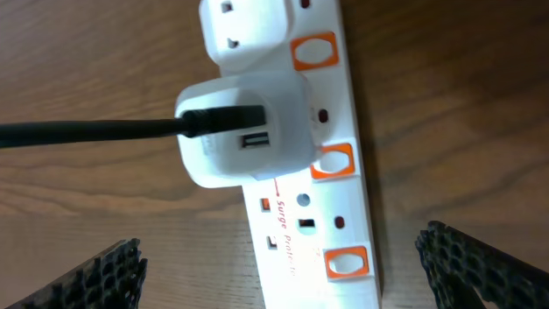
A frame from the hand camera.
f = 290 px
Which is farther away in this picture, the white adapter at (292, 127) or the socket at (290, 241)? Of the white adapter at (292, 127) and the socket at (290, 241), the more distant from the viewpoint is the socket.
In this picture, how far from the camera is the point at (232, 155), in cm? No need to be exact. The point at (232, 155) is at a depth of 12 cm.
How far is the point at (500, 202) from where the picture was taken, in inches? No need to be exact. Measured from the camera, the point at (500, 202) is 5 in away.
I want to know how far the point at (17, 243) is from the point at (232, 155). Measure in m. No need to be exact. Measured in 3D, the distance from the point at (17, 243) to the point at (232, 155) is 0.36 m.
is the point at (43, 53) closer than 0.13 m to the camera no
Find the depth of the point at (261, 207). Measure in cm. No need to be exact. The distance from the camera to the point at (261, 207) is 16 cm.
